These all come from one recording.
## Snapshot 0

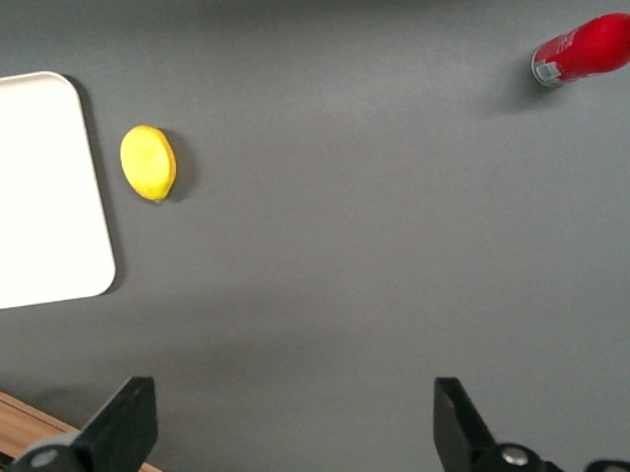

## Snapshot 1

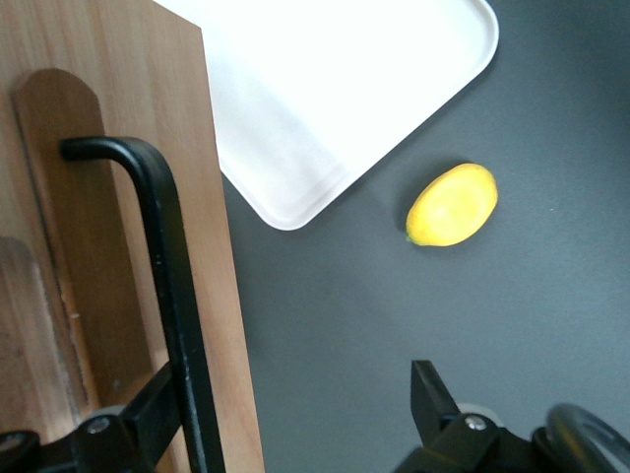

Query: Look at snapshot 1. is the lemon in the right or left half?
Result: right
